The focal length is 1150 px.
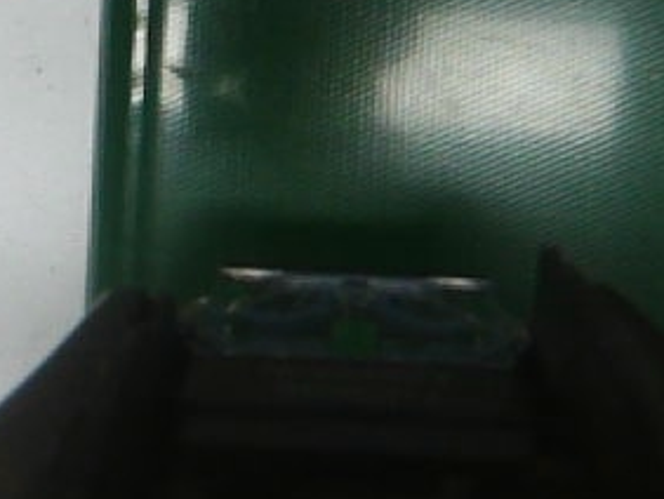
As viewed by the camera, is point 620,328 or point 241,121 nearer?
point 620,328

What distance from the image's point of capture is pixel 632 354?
0.344 ft

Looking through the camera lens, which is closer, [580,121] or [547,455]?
[547,455]

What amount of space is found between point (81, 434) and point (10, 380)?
6.41 inches

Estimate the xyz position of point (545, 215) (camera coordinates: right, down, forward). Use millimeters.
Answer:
(32, -5, 175)

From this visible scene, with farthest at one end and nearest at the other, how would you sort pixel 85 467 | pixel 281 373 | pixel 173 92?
pixel 173 92 > pixel 281 373 > pixel 85 467

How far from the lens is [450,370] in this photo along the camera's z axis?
0.384 feet

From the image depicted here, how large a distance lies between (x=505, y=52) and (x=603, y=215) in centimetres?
2.9

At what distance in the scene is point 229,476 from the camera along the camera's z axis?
0.110 metres

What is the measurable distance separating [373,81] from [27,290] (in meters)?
0.107

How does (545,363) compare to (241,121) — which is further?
(241,121)

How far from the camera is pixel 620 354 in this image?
0.106 m

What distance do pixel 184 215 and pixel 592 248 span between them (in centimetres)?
6.2

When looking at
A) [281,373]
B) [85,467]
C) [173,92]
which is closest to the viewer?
[85,467]

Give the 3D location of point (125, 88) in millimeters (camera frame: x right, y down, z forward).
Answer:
(-31, -24, 174)

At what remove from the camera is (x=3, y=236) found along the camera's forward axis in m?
0.244

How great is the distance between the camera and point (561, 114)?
172 mm

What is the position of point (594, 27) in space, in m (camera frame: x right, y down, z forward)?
(0.039, -0.033, 0.170)

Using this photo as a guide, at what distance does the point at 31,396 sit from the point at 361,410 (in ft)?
0.099

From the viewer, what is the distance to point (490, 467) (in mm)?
107

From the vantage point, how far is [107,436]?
9.7 centimetres

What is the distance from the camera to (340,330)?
4.83 inches
